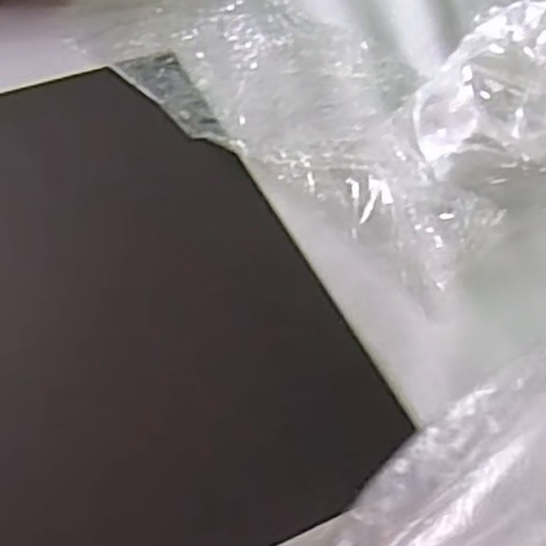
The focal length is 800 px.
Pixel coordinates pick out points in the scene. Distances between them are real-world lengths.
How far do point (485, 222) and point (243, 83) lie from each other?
274 millimetres

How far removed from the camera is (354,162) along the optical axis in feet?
2.31

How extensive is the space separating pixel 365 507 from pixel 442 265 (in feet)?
1.23

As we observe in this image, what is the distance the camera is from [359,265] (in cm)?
63.7

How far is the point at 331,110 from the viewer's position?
0.75 metres

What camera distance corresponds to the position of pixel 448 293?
61.4cm

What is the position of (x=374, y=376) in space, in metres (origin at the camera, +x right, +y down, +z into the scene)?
(0.074, 0.076, 0.582)

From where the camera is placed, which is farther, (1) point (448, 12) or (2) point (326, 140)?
(1) point (448, 12)

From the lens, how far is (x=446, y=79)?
0.70 metres

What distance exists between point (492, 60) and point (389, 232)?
18.3 centimetres

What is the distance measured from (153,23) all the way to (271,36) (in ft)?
0.40

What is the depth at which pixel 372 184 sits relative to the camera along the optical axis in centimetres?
63.7

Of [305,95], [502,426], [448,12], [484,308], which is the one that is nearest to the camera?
[502,426]

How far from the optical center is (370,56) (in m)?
0.79

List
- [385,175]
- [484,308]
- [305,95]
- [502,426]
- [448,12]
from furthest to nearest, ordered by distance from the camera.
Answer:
1. [448,12]
2. [305,95]
3. [385,175]
4. [484,308]
5. [502,426]

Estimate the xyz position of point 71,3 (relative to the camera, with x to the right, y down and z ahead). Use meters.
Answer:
(-0.216, -0.290, 0.861)

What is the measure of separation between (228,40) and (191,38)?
38mm

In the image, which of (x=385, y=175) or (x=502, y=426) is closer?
(x=502, y=426)

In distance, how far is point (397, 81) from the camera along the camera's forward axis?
763 millimetres

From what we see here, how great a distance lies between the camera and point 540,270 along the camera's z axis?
0.67m

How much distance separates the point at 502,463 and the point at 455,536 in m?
0.03

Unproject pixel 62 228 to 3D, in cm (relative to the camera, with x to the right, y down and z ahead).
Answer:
(-18.3, -3.8, 69.7)
